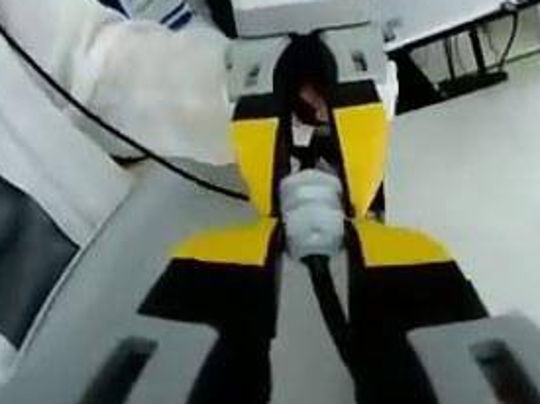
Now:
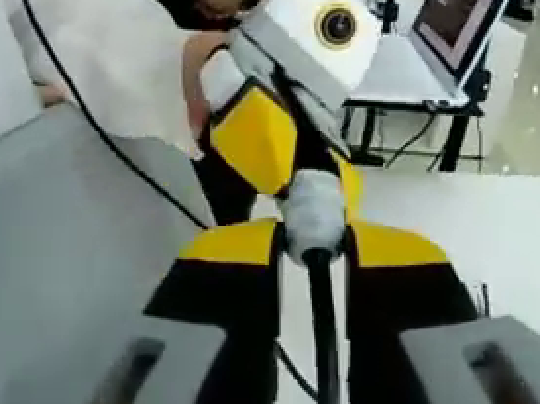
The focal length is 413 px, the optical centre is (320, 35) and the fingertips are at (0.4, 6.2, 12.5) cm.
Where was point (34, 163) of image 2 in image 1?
[149, 228]
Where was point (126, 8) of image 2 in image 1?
[178, 47]
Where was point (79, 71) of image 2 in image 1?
[163, 121]
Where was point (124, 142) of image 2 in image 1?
[220, 172]
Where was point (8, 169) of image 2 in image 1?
[127, 243]
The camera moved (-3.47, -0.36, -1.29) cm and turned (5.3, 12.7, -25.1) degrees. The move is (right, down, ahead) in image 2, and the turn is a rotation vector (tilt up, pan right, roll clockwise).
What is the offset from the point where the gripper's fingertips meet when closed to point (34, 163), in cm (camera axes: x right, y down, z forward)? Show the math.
Match in image 1: (149, 228)
Lens distortion: too large to triangulate
Estimated depth ≈ 21.2 cm
Right of the camera ≈ -18.6 cm
Down from the camera ≈ 8.4 cm
Offset = (right, down, depth) - fingertips = (-18.6, 8.4, 21.2) - (0.4, 6.2, 12.5) = (-19.0, 2.2, 8.7) cm
Between the fingers? no
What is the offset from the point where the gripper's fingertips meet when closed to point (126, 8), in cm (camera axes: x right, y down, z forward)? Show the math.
Match in image 1: (178, 47)
Lens distortion: too large to triangulate
Estimated depth ≈ 29.7 cm
Right of the camera ≈ -15.1 cm
Down from the camera ≈ -2.1 cm
Offset = (right, down, depth) - fingertips = (-15.1, -2.1, 29.7) - (0.4, 6.2, 12.5) = (-15.5, -8.3, 17.2) cm
Between the fingers? no
